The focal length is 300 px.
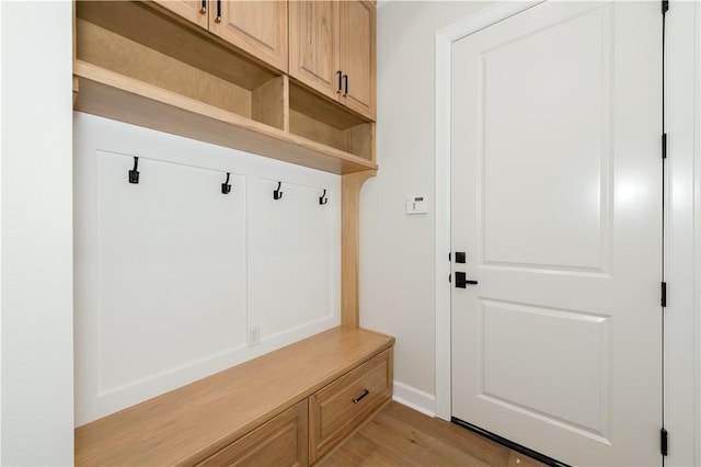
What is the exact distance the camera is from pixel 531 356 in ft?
5.02

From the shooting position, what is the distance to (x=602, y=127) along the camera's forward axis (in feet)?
4.40

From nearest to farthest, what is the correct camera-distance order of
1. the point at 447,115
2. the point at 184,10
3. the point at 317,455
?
1. the point at 184,10
2. the point at 317,455
3. the point at 447,115

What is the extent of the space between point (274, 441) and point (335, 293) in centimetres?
109

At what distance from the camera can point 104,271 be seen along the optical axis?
3.91 feet

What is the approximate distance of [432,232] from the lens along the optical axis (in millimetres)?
1845

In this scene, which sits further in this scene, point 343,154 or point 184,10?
point 343,154

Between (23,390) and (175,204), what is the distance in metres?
0.83

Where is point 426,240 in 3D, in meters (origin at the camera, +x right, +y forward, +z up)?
(0.48, 1.87, -0.04)

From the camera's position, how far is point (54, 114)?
2.61ft

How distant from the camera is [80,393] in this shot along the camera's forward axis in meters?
1.12

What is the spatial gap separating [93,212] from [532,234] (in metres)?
1.96

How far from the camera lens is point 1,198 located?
2.34ft

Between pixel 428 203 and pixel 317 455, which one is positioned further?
pixel 428 203

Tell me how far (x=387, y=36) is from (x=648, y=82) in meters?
1.47

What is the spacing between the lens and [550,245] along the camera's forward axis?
1.47m

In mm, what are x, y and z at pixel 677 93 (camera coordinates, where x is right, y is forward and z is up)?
(1286, 1176, 549)

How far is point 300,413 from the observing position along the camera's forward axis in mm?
1349

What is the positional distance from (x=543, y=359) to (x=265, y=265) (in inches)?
61.2

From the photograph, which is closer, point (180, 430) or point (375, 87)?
point (180, 430)

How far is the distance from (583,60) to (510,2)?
502 millimetres

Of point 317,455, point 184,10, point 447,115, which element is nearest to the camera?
point 184,10

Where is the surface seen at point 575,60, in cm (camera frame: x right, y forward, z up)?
(106, 140, 81)
